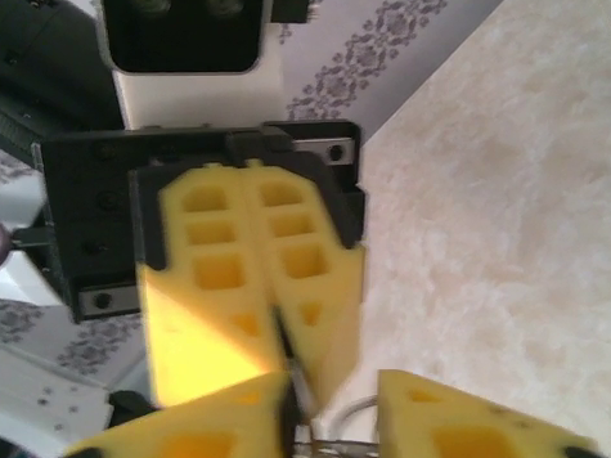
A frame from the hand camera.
Input: distance from camera to the spot at (93, 297)? I need it in meters. Leave out the unit.
Output: 0.169
Input: What's farther from the viewpoint: the spot at (109, 423) or the spot at (107, 256)?
Output: spot at (109, 423)
Input: Checking: how far is the spot at (291, 408) from the spot at (314, 322)? I need it in meters. Leave out the unit.
Output: 0.023
